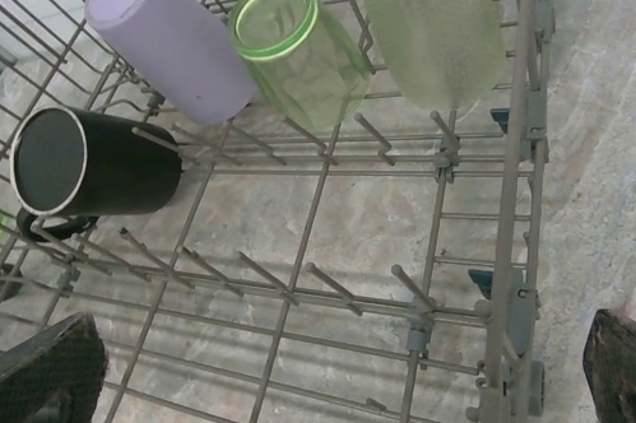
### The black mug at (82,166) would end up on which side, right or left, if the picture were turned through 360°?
left

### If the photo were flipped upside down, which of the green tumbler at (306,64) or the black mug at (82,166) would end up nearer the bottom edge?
the green tumbler

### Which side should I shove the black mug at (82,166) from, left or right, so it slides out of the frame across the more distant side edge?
left

